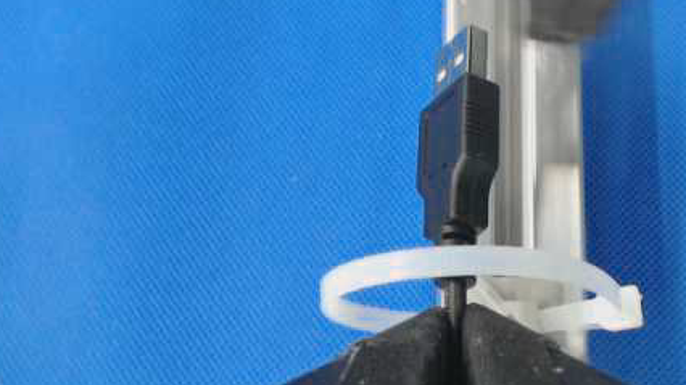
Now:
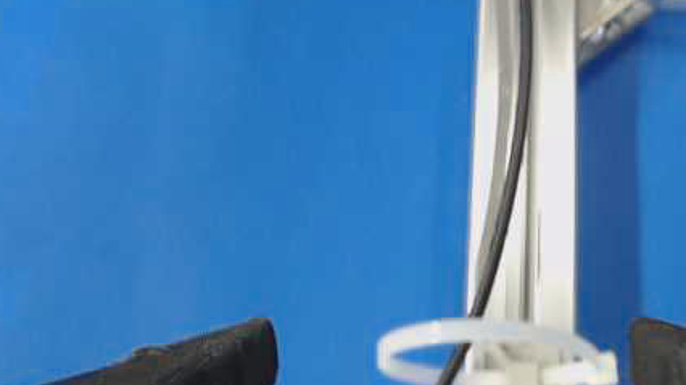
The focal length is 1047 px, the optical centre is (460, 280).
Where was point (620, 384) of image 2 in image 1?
[645, 322]
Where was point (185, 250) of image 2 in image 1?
[94, 173]
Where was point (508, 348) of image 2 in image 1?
[496, 286]
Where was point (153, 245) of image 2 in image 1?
[53, 168]
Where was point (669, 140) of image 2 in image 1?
out of view
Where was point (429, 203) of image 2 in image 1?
[396, 107]
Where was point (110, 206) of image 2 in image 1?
out of view
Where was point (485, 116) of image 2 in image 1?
out of view
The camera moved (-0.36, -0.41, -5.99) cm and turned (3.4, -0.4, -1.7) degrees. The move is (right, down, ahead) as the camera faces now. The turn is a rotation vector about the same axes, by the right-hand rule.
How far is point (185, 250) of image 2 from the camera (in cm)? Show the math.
Same point in image 1: (94, 173)
Lens distortion: small
Corrected for the turn = (94, 173) rotated by (-3.4, 0.4, 1.7) degrees = (106, 225)
Shift in x = 106 - 185 = -79 px
Pixels from centre = 106 - 460 = -354 px
Depth = (focal length × move right - pixels from centre × move ahead) / shift = (1047 × (-0.36) - (-354) × (-5.99)) / (-79) = (-376.92 - 2120.46) / (-79) = -2497.38 / (-79) = 31.6 cm
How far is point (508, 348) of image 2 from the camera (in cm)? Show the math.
Same point in image 1: (496, 286)
Lens distortion: small
Corrected for the turn = (496, 286) rotated by (-3.4, 0.4, 1.7) degrees = (502, 349)
Shift in x = 502 - 508 = -6 px, too small to triangulate
Estimated depth ≈ 26.2 cm
